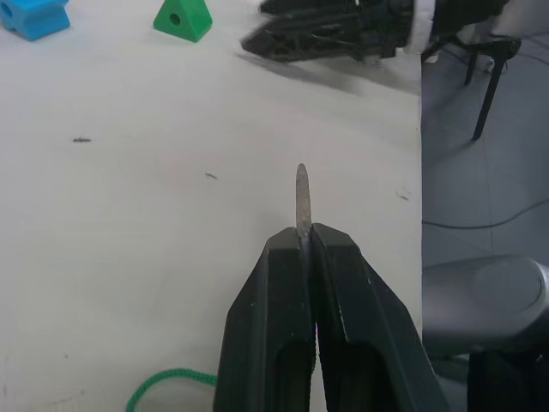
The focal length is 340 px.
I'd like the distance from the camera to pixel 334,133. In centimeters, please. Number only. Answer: 19.4
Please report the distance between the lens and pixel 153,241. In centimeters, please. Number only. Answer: 13.1
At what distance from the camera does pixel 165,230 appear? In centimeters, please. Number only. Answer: 13.5
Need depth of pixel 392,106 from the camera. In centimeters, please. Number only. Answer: 22.2
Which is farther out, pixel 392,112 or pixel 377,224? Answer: pixel 392,112
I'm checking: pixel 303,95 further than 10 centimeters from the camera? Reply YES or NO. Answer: YES
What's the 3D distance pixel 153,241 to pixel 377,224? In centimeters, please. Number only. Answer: 9.9
